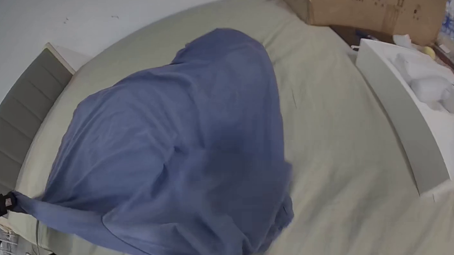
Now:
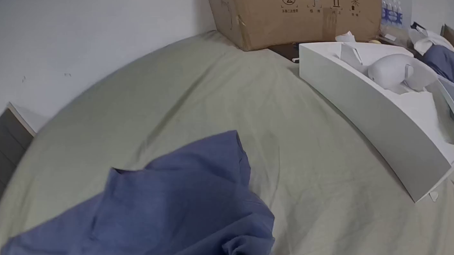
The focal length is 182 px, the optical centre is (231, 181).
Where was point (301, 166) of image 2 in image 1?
[343, 141]
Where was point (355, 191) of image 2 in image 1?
[378, 171]
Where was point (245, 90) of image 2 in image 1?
[307, 66]
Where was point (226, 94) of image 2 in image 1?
[290, 65]
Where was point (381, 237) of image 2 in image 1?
[388, 209]
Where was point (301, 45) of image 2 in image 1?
[362, 40]
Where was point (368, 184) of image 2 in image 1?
[389, 169]
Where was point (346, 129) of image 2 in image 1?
[383, 122]
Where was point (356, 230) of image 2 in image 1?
[372, 198]
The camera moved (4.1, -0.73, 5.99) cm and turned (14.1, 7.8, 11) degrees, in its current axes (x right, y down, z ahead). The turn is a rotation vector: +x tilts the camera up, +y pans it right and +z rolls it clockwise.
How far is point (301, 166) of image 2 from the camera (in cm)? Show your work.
Same point in image 1: (343, 141)
Lens distortion: too large to triangulate
Depth ≈ 18.0 cm
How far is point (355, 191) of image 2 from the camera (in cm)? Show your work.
Same point in image 1: (378, 171)
Lens distortion: too large to triangulate
Depth ≈ 15.0 cm
